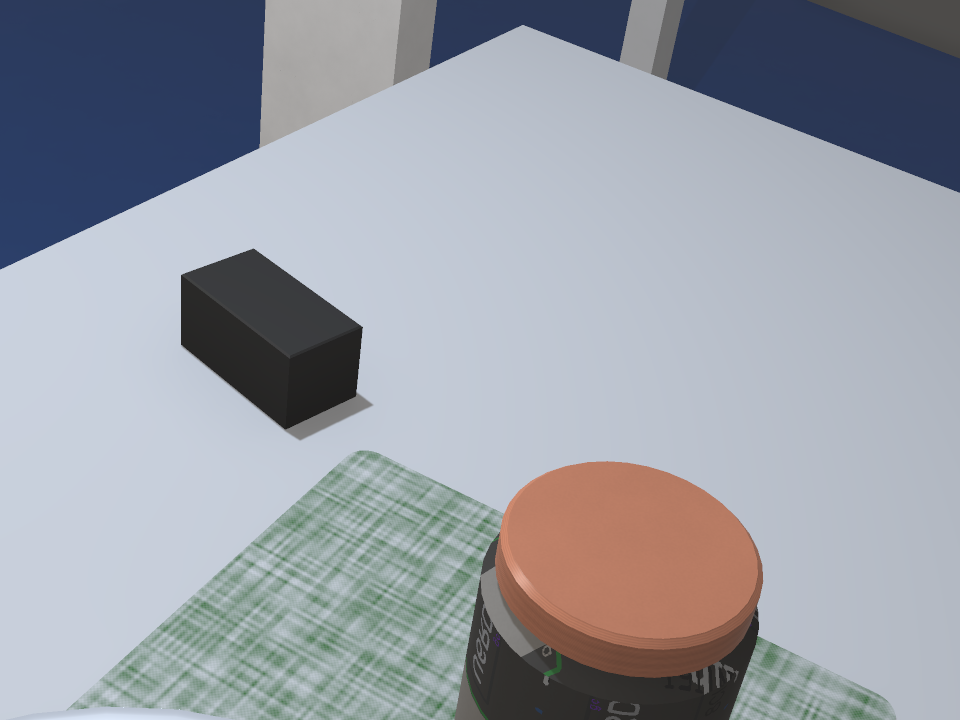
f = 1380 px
Q: From the camera's point of view, is the box near (x=270, y=337) or the jar near (x=612, y=602) farther away?
A: box
Q: Distance from camera to point (x=110, y=65): does it exceed 50 inches?
A: yes
Q: For this image, is the camera closer to point (x=509, y=247) or not, when compared with point (x=880, y=67)?
A: yes
Q: How far away from the viewer does point (x=504, y=661) sit in inches? Round it. Digits only.
A: 15
Q: Work out how far point (x=52, y=277) is from the camera's viewpoint. Give it in inches. Round it. Digits only.
A: 26
Q: how far away is point (x=531, y=703) from the camera in this shot
Give it in inches. Round it. Digits only.
A: 15
Q: Estimate how far from the lens point (x=577, y=656) is. Give it in inches. Round it. Digits only.
A: 15
